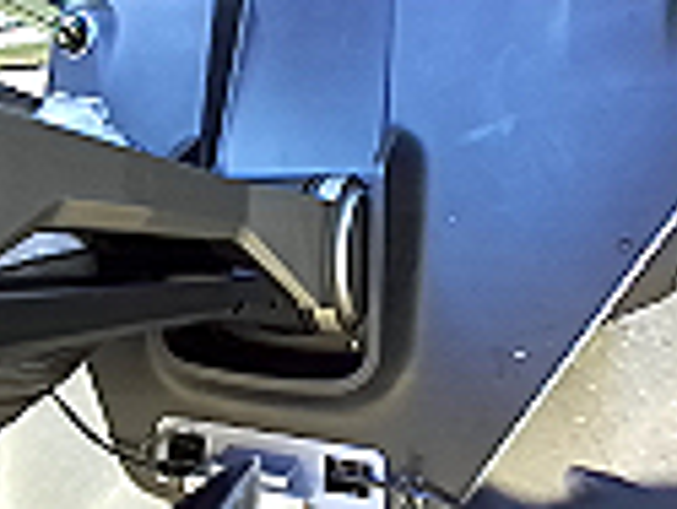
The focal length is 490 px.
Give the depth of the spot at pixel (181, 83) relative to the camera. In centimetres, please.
52.1
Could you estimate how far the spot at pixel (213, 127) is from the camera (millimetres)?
517
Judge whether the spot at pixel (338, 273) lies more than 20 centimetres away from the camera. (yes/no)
yes
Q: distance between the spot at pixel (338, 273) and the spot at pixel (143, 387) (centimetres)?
26.2
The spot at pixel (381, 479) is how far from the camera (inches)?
15.8
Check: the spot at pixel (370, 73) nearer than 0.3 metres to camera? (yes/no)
no
